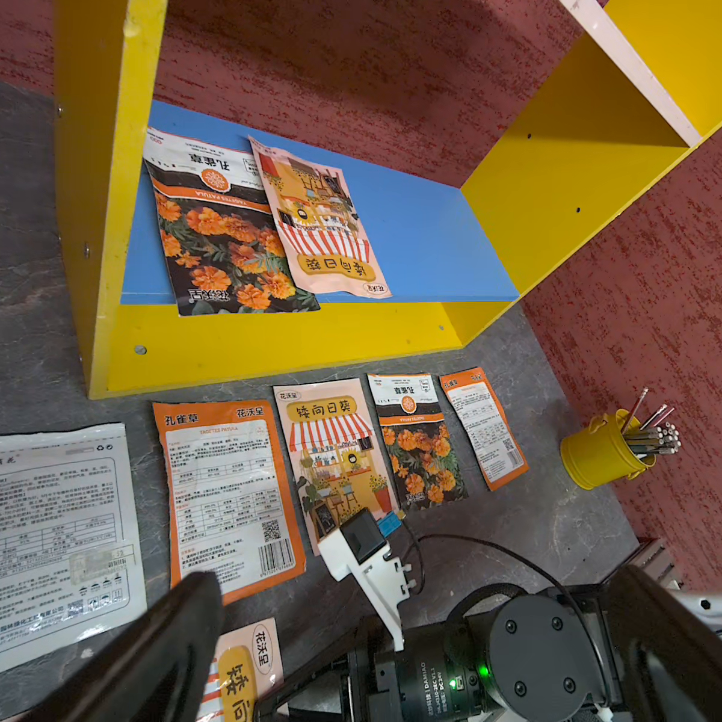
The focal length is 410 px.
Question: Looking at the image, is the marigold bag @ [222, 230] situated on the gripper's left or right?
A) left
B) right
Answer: A)

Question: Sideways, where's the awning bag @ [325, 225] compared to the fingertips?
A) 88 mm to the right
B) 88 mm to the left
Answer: B)

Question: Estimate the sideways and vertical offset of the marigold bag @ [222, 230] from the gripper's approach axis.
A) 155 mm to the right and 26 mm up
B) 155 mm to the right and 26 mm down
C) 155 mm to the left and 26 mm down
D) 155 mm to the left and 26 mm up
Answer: D)

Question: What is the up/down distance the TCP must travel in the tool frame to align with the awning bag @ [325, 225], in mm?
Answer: 15 mm up.

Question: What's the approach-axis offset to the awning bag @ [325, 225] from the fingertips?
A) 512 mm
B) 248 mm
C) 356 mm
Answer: C)

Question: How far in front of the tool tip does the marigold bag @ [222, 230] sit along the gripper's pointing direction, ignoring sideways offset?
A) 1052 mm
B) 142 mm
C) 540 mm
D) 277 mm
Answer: D)

